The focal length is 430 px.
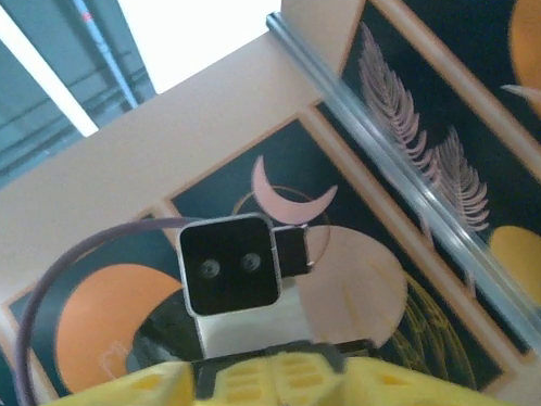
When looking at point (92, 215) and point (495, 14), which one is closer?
point (495, 14)

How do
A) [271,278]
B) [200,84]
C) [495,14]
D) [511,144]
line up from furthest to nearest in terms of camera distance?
[200,84], [511,144], [495,14], [271,278]

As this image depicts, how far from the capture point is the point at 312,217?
0.82 metres

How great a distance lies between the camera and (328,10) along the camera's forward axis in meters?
0.78

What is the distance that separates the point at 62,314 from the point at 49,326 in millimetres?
30

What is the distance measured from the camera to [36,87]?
2.90 meters

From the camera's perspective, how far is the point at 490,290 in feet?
2.56

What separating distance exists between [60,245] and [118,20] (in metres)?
2.17

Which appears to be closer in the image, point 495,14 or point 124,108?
point 495,14

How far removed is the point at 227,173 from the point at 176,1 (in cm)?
97.6

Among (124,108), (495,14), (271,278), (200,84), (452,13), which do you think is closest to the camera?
(271,278)

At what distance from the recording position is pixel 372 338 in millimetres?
761

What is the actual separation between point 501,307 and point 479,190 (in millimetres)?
236

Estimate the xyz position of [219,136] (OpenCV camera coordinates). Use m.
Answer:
(-0.101, -0.133, 0.863)

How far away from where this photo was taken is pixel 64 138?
9.783ft

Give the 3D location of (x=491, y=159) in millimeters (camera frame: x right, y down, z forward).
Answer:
(326, -64, 641)

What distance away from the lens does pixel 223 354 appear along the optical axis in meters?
0.20

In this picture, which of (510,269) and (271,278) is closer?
(271,278)

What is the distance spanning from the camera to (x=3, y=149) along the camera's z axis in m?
2.93

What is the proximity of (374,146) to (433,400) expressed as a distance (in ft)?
2.67

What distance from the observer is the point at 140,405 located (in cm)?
6.8

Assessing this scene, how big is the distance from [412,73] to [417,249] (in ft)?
1.05

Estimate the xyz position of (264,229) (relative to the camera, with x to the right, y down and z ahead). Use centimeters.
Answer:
(-0.3, 1.2, 19.0)
